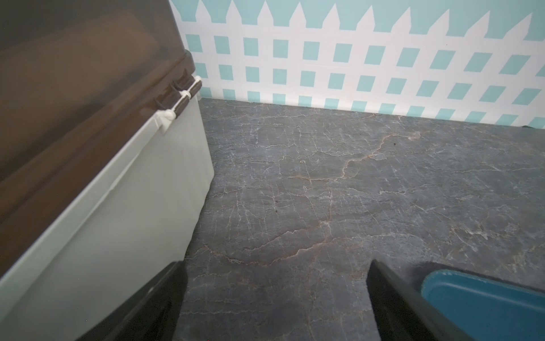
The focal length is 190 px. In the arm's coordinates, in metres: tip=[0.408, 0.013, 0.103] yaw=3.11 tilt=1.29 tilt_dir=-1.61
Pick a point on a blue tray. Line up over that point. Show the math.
Blue tray: at (496, 310)
Spot straight below the gripper: (272, 317)
Offset right in the image ≈ 0.190 m
Offset up in the image ≈ 0.003 m
Image right, in the arm's axes = (cos(yaw), sin(yaw)) = (cos(3.11), sin(3.11)) = (-1.000, 0.032)
Image up, in the arm's axes = (-sin(yaw), cos(yaw)) = (-0.032, -1.000)
Move = offset right · image right + offset up · image up = 0.190 · (-1.000, 0.032) + 0.003 · (-0.032, -1.000) = (-0.190, 0.003) m
Goal = tip + move = (0.408, 0.013) + (-0.190, 0.003) = (0.218, 0.016) m
Distance to move = √((-0.190)² + 0.003²) = 0.190 m
Lined up before the move (within 0.02 m)? 0.190 ≥ 0.02, so no
